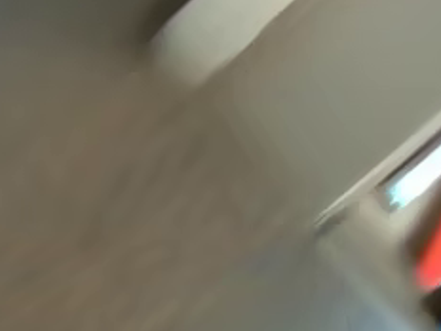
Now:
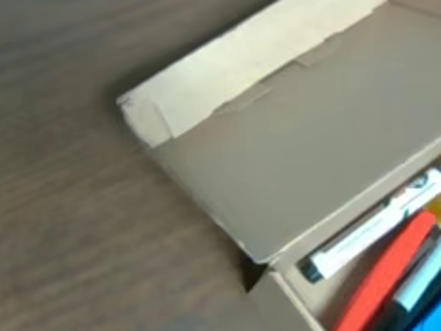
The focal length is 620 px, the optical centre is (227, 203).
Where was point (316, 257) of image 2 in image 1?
[393, 184]
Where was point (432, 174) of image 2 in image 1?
out of view
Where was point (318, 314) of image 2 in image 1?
[403, 240]
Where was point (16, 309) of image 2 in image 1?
[94, 253]
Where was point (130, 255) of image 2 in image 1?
[197, 191]
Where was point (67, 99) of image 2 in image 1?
[114, 28]
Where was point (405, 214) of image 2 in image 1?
out of view
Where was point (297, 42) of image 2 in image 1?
out of view
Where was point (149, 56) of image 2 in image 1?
out of view
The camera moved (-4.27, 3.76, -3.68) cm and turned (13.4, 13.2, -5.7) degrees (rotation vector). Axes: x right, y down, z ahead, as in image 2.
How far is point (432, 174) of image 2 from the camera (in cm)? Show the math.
In image 1: out of view, so can't triangulate
Depth by eye ≈ 36.6 cm
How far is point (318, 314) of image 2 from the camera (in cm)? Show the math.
In image 1: (403, 240)
Lens distortion: small
Corrected for the turn = (403, 240) rotated by (-13.4, -13.2, 5.7) degrees = (248, 397)
Shift in y = 397 - 314 = 83 px
Pixels from centre = 397 - 203 = 194 px
Depth = (focal length × move down - pixels from centre × move ahead) / shift = (620 × 3.76 - 194 × (-3.68)) / 83 = (2331.2 - (-713.92)) / 83 = 3045.12 / 83 = 36.7 cm
